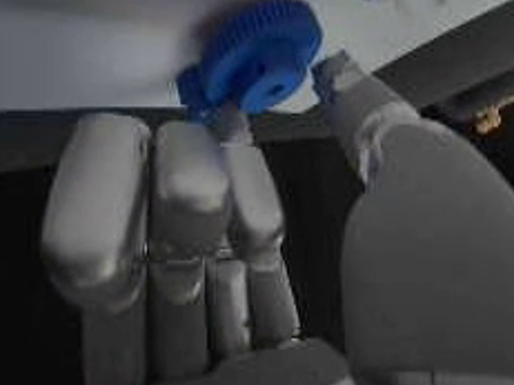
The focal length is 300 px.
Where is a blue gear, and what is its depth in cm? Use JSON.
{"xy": [250, 52], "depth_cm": 12.3}
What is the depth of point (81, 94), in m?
0.126
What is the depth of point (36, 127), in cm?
14.4
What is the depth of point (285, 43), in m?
0.126
